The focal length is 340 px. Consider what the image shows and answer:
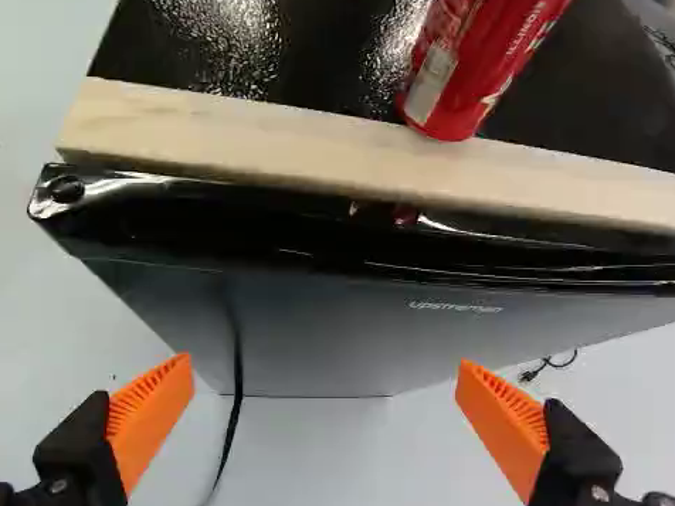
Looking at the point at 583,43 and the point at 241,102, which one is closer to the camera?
the point at 241,102

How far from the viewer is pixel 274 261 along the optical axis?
0.193 meters

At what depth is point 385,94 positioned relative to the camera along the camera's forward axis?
0.239 metres

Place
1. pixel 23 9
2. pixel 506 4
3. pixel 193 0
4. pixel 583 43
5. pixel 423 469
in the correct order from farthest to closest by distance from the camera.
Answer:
pixel 23 9 → pixel 423 469 → pixel 583 43 → pixel 193 0 → pixel 506 4

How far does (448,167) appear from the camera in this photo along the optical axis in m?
0.212

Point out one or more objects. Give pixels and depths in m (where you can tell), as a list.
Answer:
- pale wooden strip (356,159): 0.201 m
- fridge (314,339)
- red can (491,27): 0.162 m

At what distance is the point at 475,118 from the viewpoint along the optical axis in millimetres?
205

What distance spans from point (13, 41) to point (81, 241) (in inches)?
65.48

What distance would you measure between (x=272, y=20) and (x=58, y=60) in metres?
1.466

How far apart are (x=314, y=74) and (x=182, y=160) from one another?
11.0cm

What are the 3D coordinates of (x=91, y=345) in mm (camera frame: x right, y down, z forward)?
(-619, 231, 809)

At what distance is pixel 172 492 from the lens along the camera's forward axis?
0.700 meters

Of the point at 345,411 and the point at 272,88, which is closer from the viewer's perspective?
the point at 272,88

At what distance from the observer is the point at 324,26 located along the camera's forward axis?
0.264 m

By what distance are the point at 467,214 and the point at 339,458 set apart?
32.85 inches

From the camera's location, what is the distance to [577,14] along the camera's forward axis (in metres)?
0.363

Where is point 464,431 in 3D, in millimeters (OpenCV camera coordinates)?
(366, 518, 946)

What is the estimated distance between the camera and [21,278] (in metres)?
0.847
